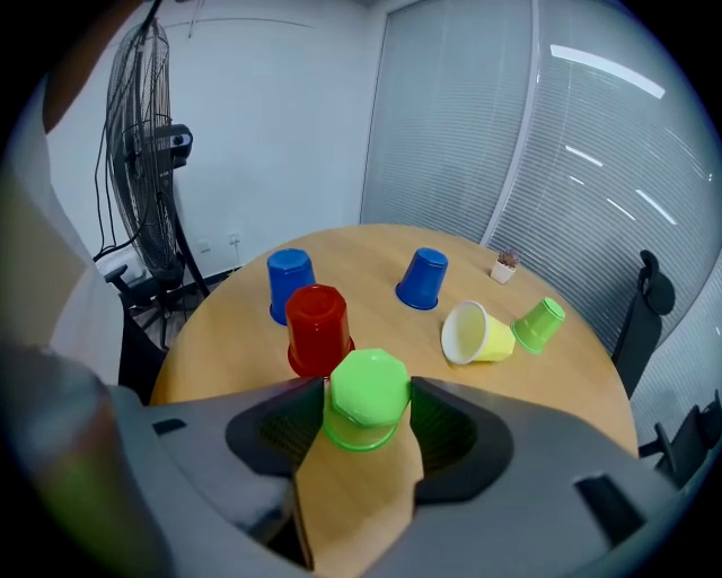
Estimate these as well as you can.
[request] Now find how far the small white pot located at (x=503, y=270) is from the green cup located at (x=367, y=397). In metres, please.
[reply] Approx. 0.434 m
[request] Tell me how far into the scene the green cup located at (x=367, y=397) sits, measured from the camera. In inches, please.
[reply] Approx. 3.5 in
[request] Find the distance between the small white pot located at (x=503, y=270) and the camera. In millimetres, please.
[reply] Approx. 339 mm
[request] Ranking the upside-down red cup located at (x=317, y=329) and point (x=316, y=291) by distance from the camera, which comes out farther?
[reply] Point (x=316, y=291)
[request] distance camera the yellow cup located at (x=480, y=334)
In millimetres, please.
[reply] Approx. 155 mm
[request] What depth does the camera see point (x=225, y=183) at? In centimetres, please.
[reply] Approx. 92.0 cm
